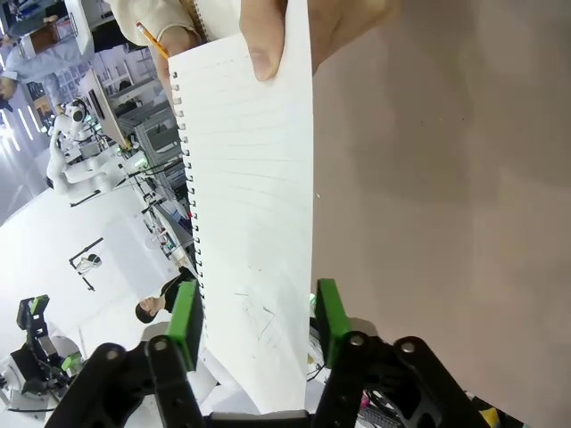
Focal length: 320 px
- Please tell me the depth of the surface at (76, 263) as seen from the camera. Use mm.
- About 2132 millimeters.
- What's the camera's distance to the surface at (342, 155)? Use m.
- It's roughly 0.336 meters from the lens.
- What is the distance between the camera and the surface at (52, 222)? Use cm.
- Its depth is about 204.1 centimeters.
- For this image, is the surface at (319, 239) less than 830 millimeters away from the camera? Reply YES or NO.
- YES.
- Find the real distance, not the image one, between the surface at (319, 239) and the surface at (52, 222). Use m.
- Close to 2.419 meters.
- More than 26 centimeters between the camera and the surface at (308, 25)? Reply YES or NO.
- NO.
